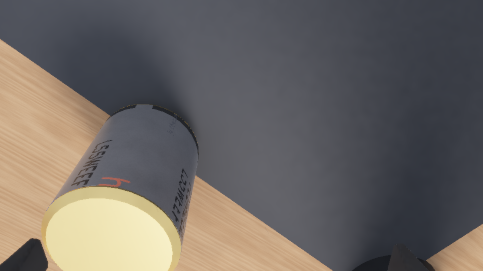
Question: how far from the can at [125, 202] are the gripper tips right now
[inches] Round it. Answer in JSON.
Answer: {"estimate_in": 3}

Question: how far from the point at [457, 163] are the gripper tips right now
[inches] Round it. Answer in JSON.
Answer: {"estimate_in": 10}

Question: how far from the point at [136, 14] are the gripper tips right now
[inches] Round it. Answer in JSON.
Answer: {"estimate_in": 7}

